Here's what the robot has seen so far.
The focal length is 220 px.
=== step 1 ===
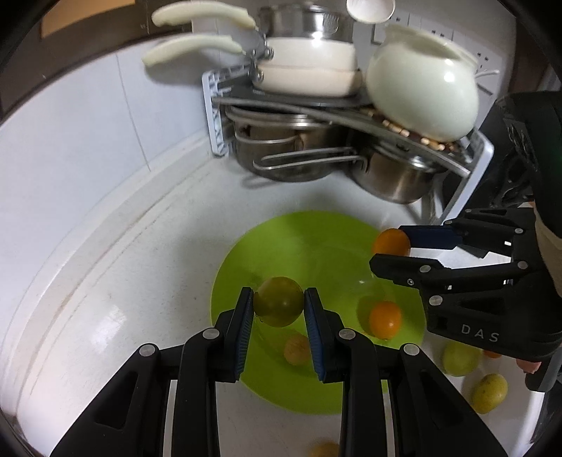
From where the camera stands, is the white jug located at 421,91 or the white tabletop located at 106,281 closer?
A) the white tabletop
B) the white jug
B) the white jug
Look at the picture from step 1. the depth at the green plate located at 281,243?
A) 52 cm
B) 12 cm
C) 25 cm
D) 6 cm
C) 25 cm
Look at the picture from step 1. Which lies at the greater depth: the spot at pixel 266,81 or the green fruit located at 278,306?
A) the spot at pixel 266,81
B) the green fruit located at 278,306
A) the spot at pixel 266,81
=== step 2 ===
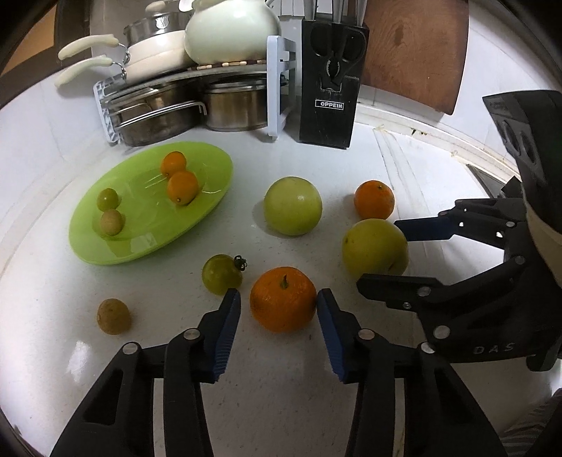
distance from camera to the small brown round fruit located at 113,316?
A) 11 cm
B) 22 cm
A) 11 cm
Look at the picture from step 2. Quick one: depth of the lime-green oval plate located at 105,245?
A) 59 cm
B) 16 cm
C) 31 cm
B) 16 cm
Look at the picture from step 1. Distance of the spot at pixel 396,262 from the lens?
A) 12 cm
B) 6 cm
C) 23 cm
A) 12 cm
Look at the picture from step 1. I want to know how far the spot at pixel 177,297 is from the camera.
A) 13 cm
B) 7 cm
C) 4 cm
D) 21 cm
D) 21 cm
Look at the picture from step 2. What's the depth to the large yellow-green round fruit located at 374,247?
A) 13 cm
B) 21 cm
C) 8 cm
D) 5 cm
A) 13 cm
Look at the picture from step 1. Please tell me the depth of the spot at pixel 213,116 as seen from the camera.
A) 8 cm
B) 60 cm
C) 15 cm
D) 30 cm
D) 30 cm
